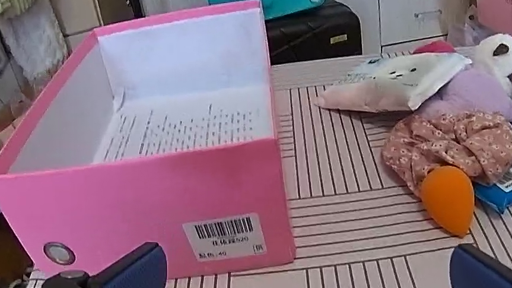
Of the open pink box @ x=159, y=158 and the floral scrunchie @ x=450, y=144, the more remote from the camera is the floral scrunchie.
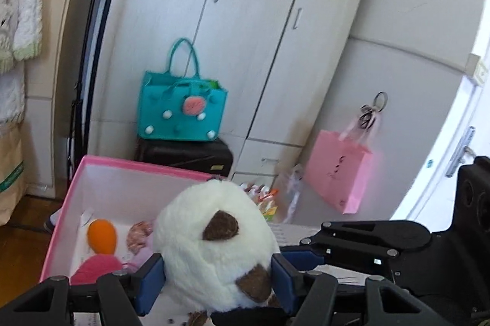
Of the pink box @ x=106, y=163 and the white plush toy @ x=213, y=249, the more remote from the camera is the pink box.
